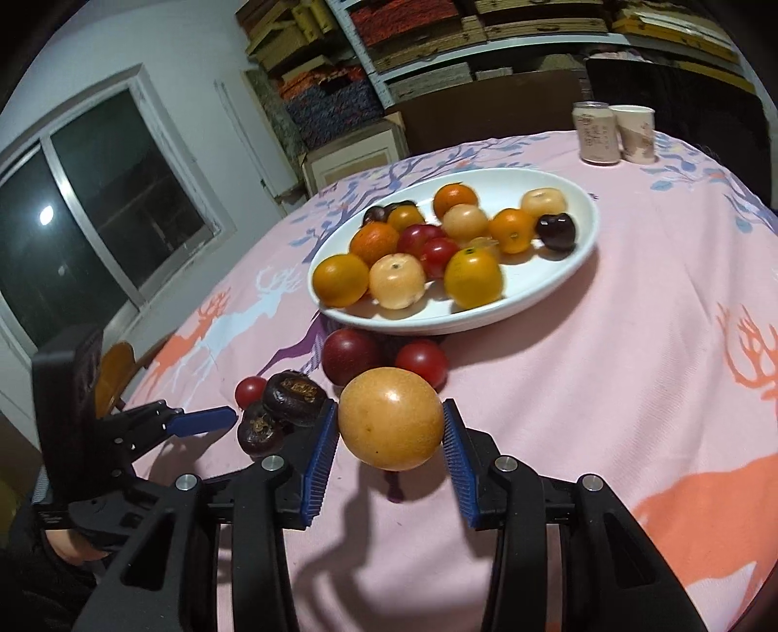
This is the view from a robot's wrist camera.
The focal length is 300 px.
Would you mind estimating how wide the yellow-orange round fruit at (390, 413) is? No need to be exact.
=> roughly 4 cm
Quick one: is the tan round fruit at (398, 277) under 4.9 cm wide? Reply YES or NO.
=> YES
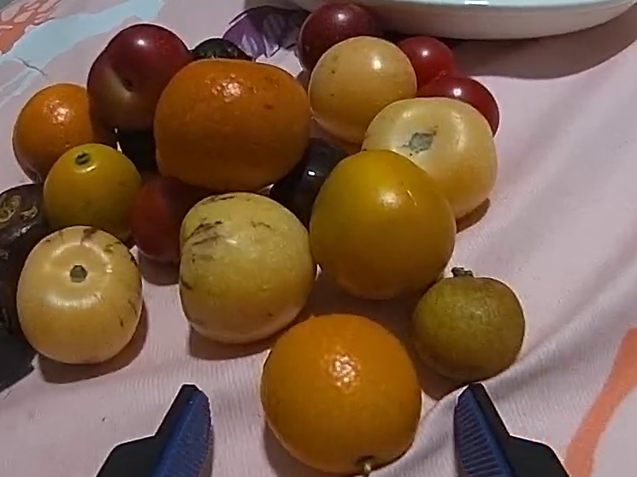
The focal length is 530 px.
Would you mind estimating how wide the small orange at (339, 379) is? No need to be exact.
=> roughly 4 cm
